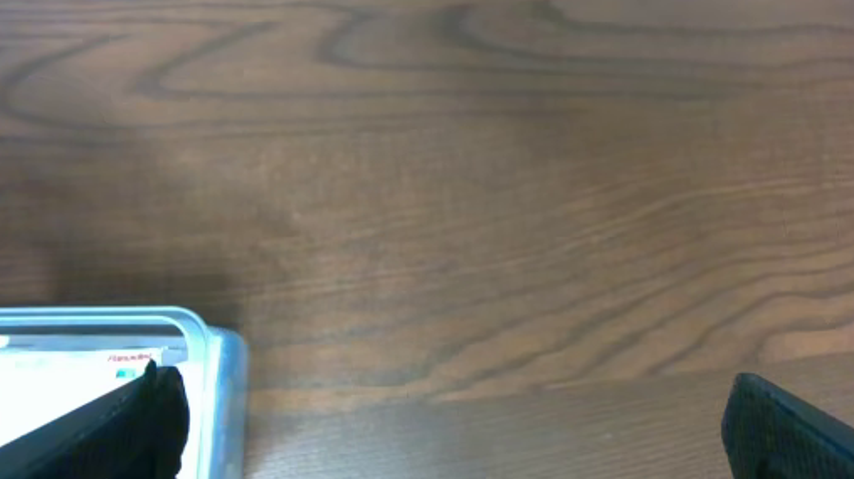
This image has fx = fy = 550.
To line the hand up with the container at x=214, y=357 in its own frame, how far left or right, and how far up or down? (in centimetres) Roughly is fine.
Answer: 14 to the left / 13 down
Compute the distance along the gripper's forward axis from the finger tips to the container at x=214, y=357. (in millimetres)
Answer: 175
